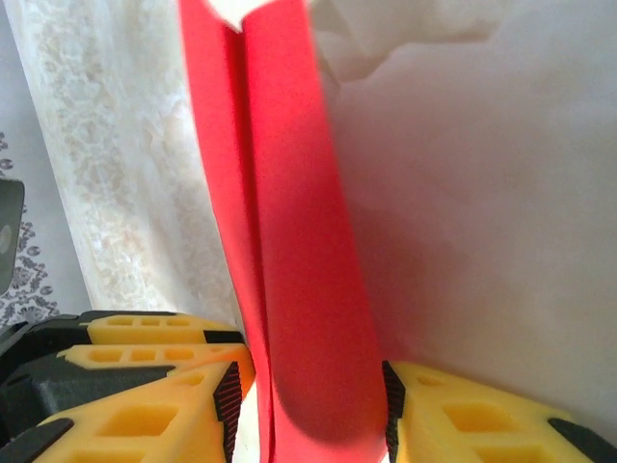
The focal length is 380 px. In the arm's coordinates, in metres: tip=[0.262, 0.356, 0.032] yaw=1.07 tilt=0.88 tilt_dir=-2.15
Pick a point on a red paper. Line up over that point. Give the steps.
Red paper: pixel (255, 92)
Where the gripper would land: (331, 366)
Offset right in the picture ≈ -0.033 m
Offset up in the picture ≈ 0.065 m
Picture right, in the arm's axes = (cos(yaw), sin(yaw)) = (cos(1.07), sin(1.07)) = (0.480, 0.877)
Picture up, in the arm's axes = (-sin(yaw), cos(yaw)) = (-0.877, 0.480)
Move = offset right × picture right + offset up × picture up = -0.033 × (0.480, 0.877) + 0.065 × (-0.877, 0.480) = (-0.073, 0.002) m
Goal = tip + move = (0.262, 0.356) + (-0.073, 0.002) = (0.189, 0.358) m
Length of the move = √((-0.073)² + 0.002²) = 0.073 m
Lined up to begin with (within 0.02 m)? 0.073 ≥ 0.02, so no
